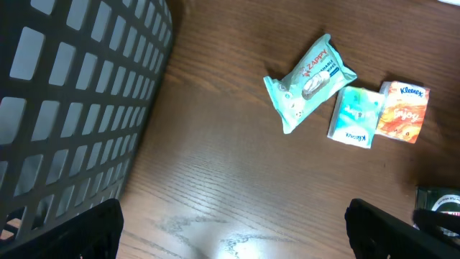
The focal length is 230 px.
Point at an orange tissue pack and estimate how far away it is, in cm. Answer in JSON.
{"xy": [403, 114], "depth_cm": 29.7}
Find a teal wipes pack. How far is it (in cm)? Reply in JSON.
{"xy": [320, 75], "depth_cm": 29.6}
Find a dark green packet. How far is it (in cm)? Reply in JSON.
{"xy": [438, 198], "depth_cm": 30.4}
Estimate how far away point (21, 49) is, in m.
0.11
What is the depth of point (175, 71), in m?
0.35
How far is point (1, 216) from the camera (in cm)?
13.1
